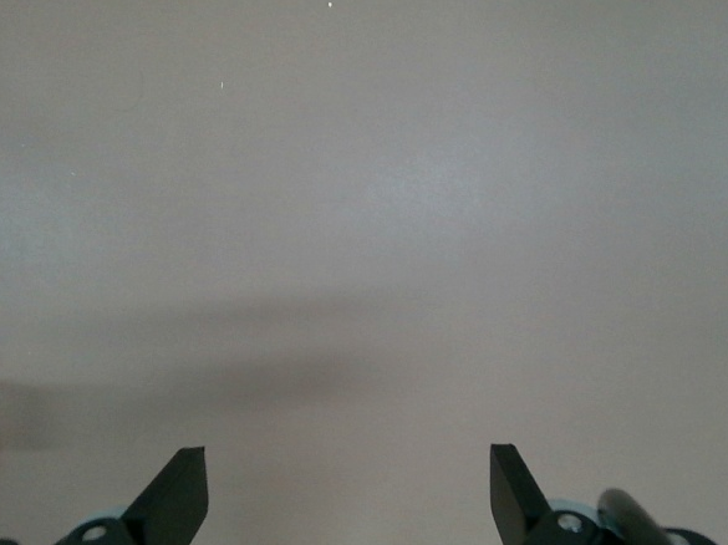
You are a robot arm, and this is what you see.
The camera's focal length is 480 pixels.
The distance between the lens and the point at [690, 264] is 57 cm.
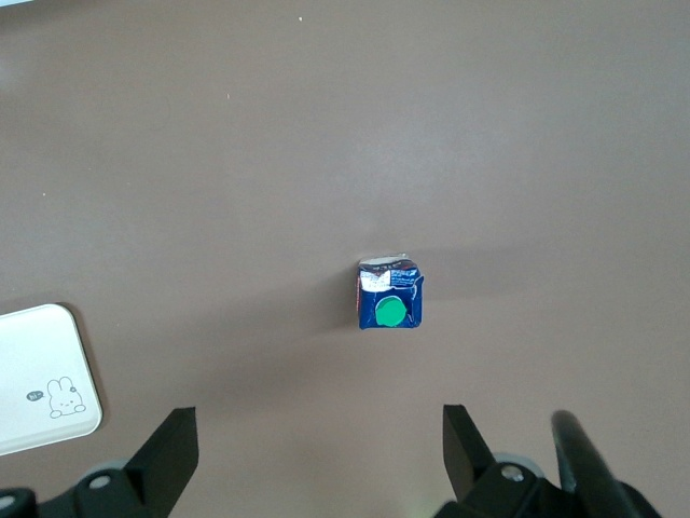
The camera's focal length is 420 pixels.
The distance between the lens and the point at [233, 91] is 61 cm.
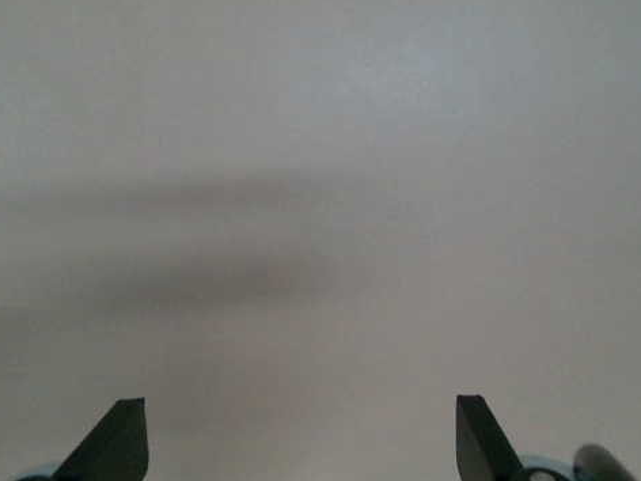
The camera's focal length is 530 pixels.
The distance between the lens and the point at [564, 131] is 51 cm.
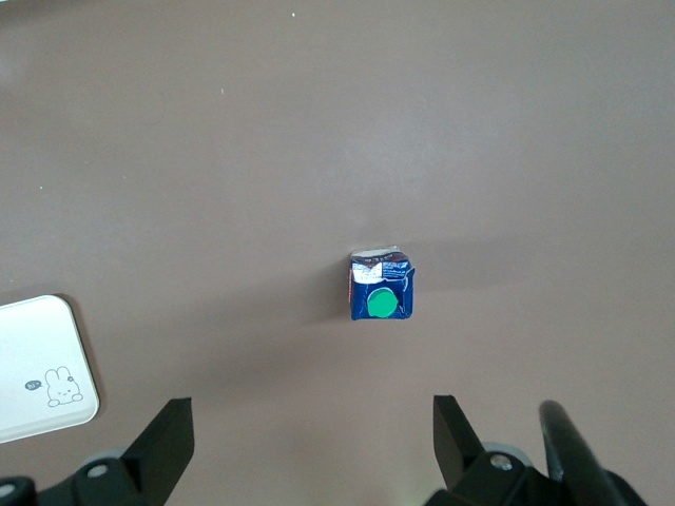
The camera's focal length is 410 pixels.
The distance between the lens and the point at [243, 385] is 66 cm.
